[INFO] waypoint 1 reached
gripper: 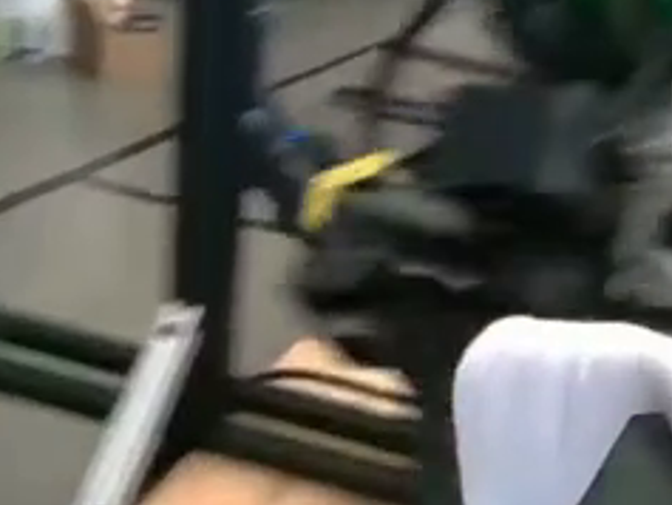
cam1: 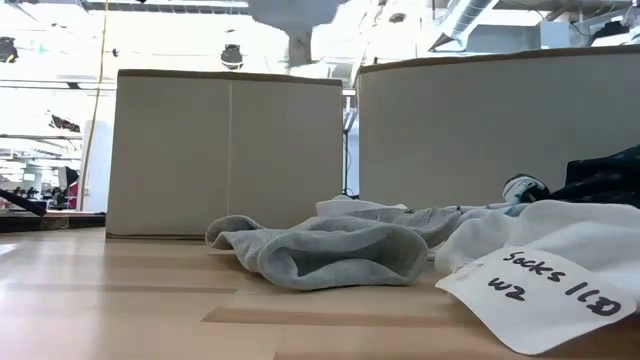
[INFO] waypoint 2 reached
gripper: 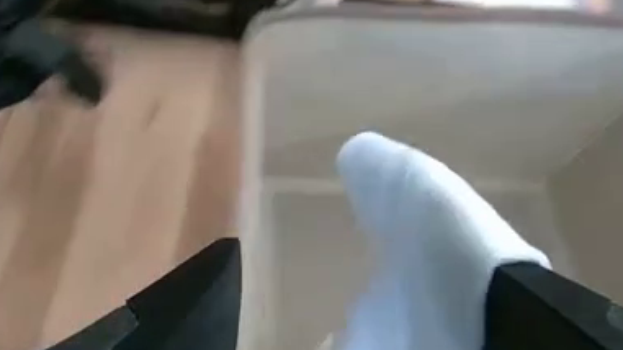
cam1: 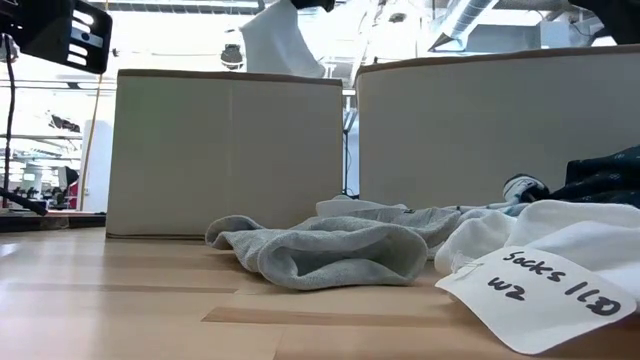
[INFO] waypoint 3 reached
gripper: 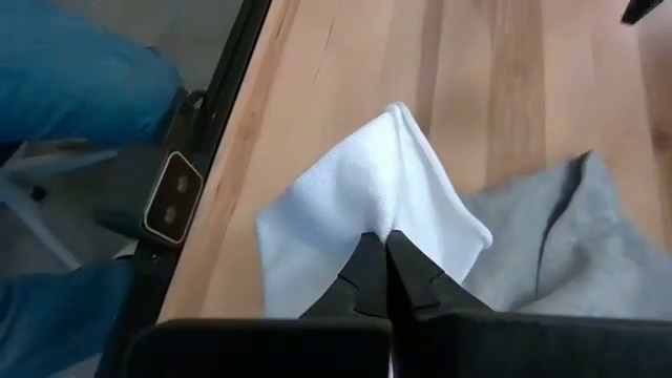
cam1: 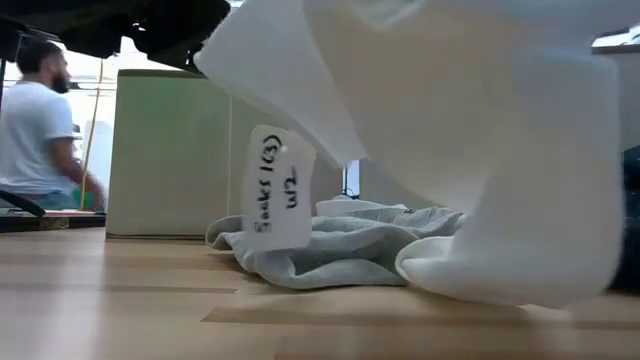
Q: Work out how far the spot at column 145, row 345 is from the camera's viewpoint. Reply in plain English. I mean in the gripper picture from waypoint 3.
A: Measured from the camera, the spot at column 145, row 345 is 35 mm away.
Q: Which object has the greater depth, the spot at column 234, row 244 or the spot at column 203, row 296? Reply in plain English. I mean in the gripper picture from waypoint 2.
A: Comparing the spot at column 234, row 244 with the spot at column 203, row 296, the object at greater depth is the spot at column 234, row 244.
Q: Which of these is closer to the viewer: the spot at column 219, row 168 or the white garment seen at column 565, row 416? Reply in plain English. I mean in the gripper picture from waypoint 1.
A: Comparing how far the spot at column 219, row 168 and the white garment seen at column 565, row 416 are from the camera, the nearer is the white garment seen at column 565, row 416.
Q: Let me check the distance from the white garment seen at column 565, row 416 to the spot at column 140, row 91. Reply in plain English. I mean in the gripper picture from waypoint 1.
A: The white garment seen at column 565, row 416 and the spot at column 140, row 91 sit about 4194 mm from each other.
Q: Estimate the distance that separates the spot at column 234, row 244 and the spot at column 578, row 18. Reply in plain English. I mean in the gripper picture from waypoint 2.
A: The estimated distance from the spot at column 578, row 18 to the spot at column 234, row 244 is 324 mm.
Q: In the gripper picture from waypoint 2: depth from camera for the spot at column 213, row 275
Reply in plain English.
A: Measured from the camera, the spot at column 213, row 275 is 85 mm away.
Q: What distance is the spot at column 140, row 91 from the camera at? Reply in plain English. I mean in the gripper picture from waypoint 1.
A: The distance between the lens and the spot at column 140, row 91 is 4169 mm.
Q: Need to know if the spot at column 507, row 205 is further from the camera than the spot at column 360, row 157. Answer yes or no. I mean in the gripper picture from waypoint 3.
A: yes
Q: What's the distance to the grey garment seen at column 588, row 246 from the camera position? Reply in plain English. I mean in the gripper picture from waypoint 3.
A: The camera is separated from the grey garment seen at column 588, row 246 by 212 mm.
